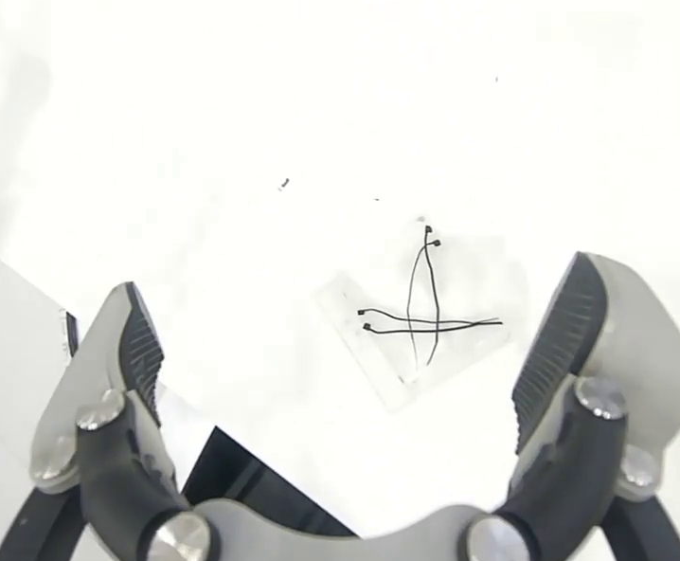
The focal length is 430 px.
Operator: am i right that point <319, 203> is further from camera than point <91, 306>
Write 1 for yes and 0 for no.
Robot: 0
Operator: Please report the distance between the lens and point <528, 222>.
Robot: 26.7 centimetres
Operator: Distance from camera to the white table @ <271, 21>: does it exceed 40 centimetres? Write 1 for yes and 0 for no.
Robot: 0
Operator: Depth order question: does point <458, 488> come after point <665, 243> going away from the camera? Write 1 for yes and 0 for no.
Robot: 1
Operator: Checking: how far is point <528, 222> from the white table @ <271, 21>?
Robot: 24.7 centimetres
Operator: camera distance: point <561, 335> less than point <17, 50>? Write 1 for yes and 0 for no.
Robot: 1
Operator: How far apart, point to point, are point <319, 203> and point <561, 335>?
Robot: 24.1 centimetres
